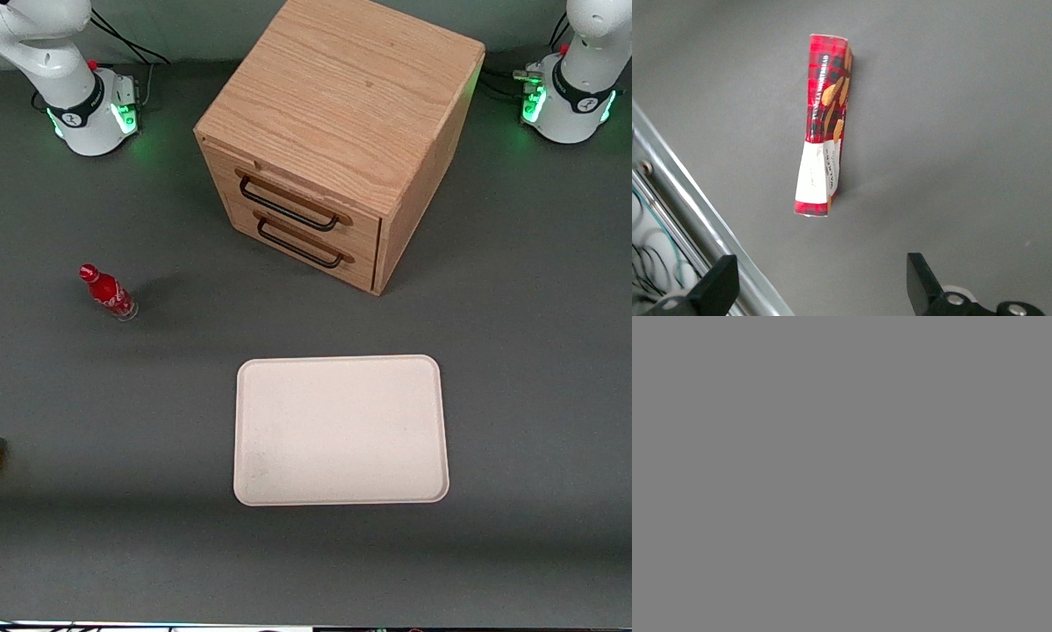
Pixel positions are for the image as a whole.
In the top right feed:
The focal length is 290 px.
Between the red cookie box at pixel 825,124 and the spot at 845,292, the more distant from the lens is the spot at 845,292.
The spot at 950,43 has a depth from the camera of 41 centimetres.
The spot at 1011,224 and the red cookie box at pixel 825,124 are 33 centimetres apart.
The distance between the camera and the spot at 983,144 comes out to 43 centimetres.
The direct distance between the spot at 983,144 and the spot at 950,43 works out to 15 centimetres.
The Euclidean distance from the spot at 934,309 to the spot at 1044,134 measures 42 centimetres.
